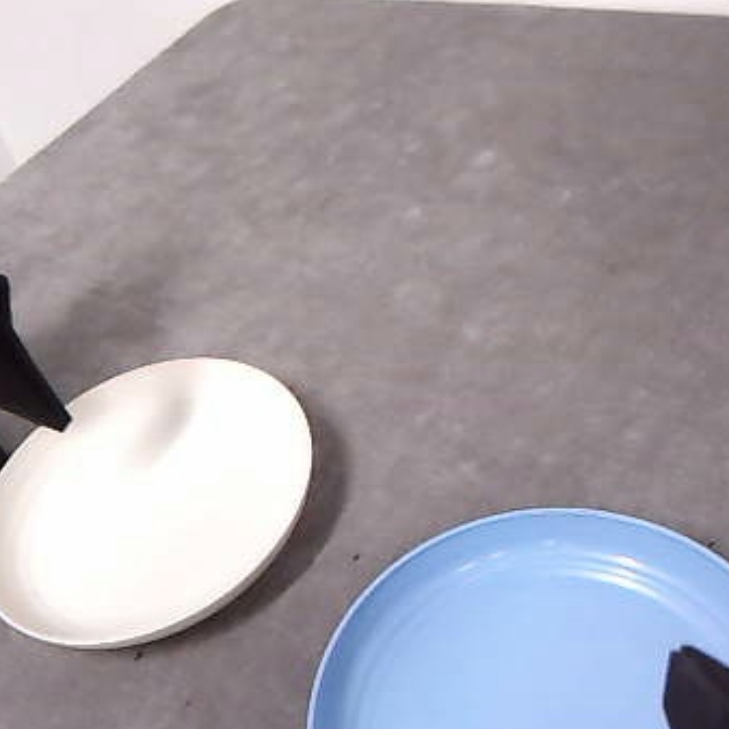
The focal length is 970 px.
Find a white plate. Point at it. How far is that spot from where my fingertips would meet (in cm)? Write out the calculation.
Where the fingertips would meet: pixel (315, 680), depth ≈ 12.3 cm
White plate: pixel (128, 524), depth ≈ 55.3 cm
Forward = object depth − fingertip depth = 55.3 − 12.3 = 43.0 cm
Right of the fingertips ≈ -10.2 cm
Down from the fingertips ≈ 1.5 cm
Total distance = √(forward² + right² + down²) = √(43.0² + (-10.2)² + 1.5²) = 44.2 cm
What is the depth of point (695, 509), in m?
0.460
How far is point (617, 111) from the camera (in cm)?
68.6
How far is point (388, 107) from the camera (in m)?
0.780
